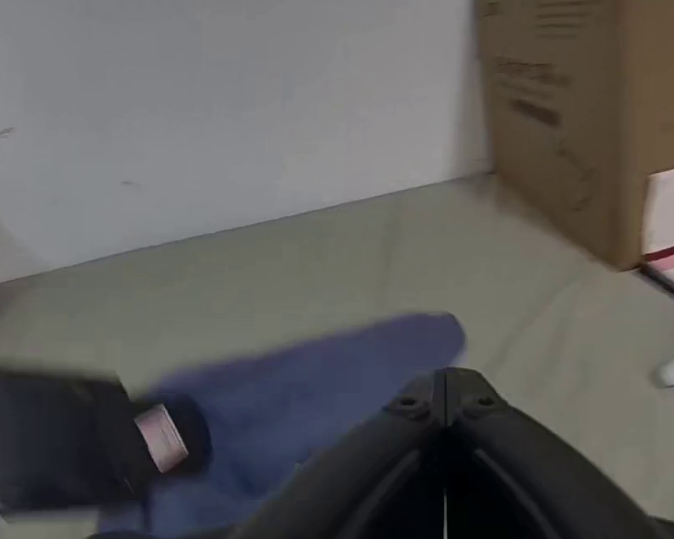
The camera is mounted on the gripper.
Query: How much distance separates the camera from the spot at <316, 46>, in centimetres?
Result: 101.2 cm.
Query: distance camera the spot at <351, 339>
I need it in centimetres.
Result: 67.6 cm.
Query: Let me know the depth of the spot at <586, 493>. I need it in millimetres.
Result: 63 mm.
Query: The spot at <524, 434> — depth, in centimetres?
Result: 8.1 cm.
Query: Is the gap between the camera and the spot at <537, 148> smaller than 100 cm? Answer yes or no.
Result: Yes.
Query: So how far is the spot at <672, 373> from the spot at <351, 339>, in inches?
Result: 16.6 in.
